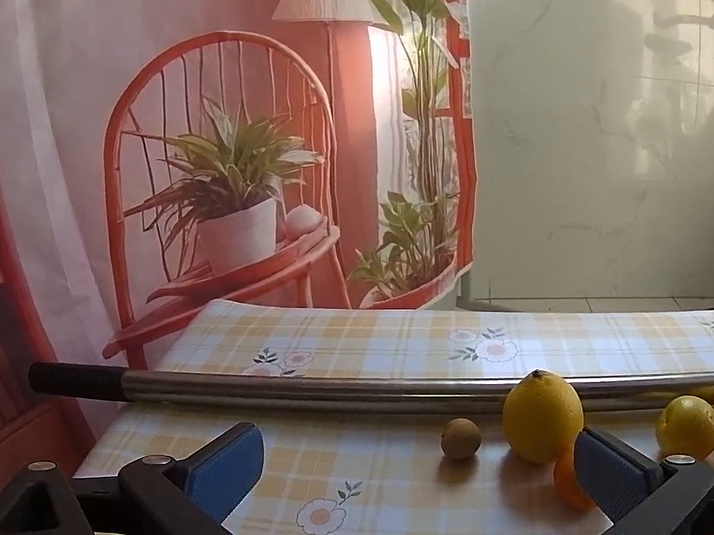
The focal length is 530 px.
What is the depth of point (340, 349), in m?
0.481
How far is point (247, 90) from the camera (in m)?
0.648
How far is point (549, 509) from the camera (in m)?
0.306
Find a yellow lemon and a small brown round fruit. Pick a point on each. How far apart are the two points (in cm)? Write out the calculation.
Yellow lemon: at (544, 419), depth ~ 31.9 cm
Small brown round fruit: at (462, 438), depth ~ 34.4 cm
Offset across the image ~ 5.3 cm
Depth offset = 34.4 - 31.9 = 2.5 cm
Distance = sqrt(offset across the image**2 + depth offset**2) = sqrt(5.3**2 + 2.5**2) = 5.9 cm
